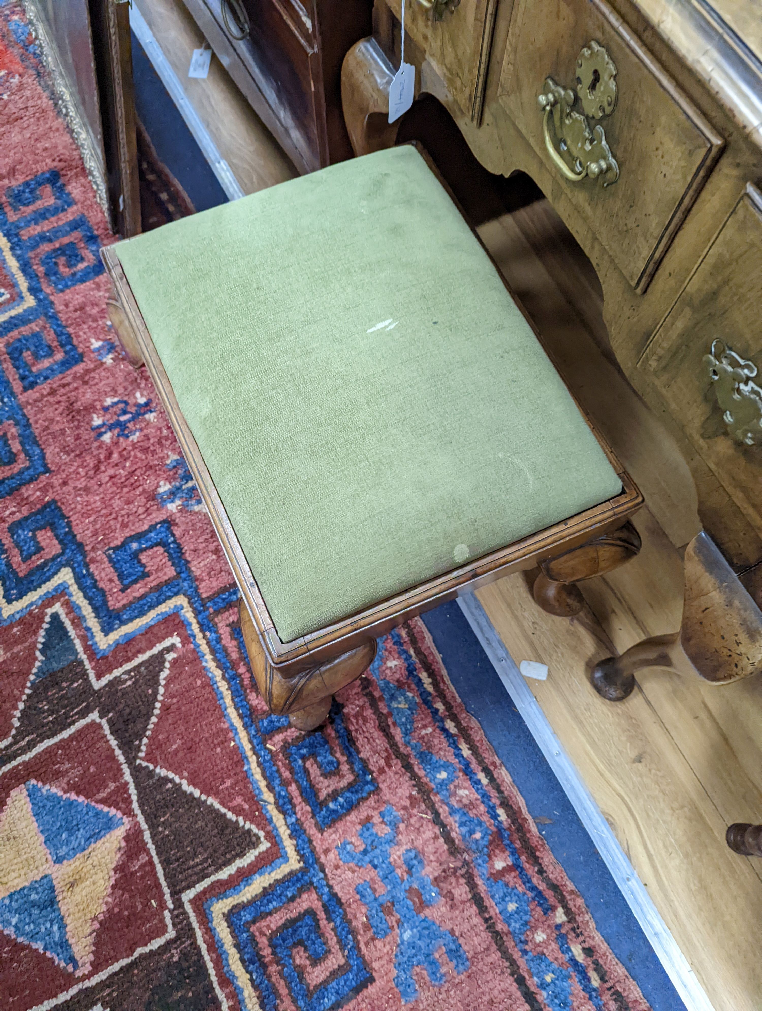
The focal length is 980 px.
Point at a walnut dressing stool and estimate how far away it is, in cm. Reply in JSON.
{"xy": [362, 417], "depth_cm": 85.3}
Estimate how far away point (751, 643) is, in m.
0.785
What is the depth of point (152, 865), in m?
1.104
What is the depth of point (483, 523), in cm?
83.8
